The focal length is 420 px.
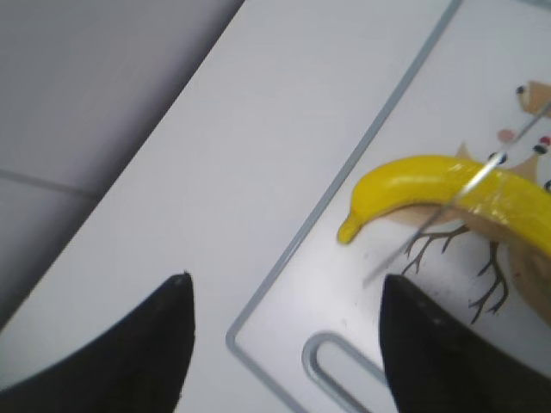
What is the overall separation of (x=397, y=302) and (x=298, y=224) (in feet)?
0.859

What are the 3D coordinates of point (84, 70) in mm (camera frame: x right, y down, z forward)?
(-168, -108, 377)

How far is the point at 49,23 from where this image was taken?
33.1 cm

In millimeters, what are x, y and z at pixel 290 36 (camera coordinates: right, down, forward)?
(15, -152, 414)

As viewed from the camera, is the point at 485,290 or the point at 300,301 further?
the point at 300,301

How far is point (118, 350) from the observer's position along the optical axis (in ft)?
0.260

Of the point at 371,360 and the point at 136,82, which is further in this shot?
the point at 136,82

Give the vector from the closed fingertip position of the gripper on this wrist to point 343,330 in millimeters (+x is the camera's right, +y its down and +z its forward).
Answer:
(50, 73, 212)

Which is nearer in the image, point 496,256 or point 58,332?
point 496,256

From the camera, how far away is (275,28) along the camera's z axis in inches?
16.64

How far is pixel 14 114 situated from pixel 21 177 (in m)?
0.066

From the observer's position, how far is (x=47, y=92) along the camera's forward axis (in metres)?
0.362

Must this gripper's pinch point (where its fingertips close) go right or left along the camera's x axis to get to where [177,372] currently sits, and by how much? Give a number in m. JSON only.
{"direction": "left", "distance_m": 0.027}

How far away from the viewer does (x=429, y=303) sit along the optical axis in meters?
0.100

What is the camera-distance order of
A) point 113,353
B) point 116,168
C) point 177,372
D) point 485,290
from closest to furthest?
point 113,353 → point 177,372 → point 485,290 → point 116,168

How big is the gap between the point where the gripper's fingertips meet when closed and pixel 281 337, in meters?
0.242

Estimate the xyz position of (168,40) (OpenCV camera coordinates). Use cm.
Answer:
(-10.9, -15.5, 43.3)

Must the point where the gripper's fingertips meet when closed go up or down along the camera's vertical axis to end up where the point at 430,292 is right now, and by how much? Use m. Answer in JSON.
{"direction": "down", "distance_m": 0.039}

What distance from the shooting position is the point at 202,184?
16.11 inches

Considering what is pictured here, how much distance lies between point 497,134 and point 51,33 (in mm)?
355

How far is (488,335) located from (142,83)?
38.2cm

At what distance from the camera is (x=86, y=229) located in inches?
17.56

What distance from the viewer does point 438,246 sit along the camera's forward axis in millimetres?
321

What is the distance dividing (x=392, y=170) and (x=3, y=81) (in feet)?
0.987

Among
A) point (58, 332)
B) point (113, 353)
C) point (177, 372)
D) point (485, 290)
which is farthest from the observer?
point (58, 332)

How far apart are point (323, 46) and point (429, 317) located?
0.349m

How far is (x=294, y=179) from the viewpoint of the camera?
0.376 meters
